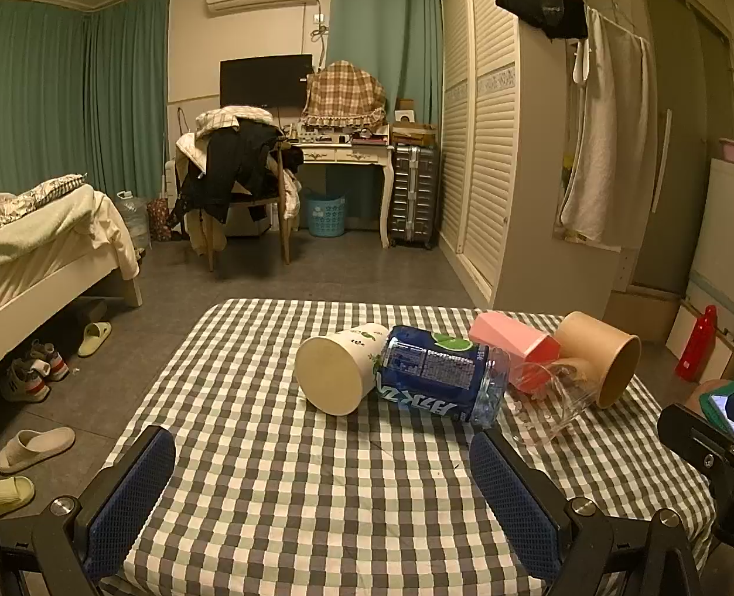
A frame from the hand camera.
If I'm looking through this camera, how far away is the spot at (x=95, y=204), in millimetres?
About 1121 millimetres.
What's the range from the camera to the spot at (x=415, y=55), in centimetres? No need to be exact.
About 231 centimetres.
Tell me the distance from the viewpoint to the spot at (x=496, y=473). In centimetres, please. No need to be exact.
About 9 centimetres.
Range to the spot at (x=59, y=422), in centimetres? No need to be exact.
About 77 centimetres.
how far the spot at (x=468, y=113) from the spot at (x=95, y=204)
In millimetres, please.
About 1934 millimetres.
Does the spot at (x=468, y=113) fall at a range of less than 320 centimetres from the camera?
Yes.
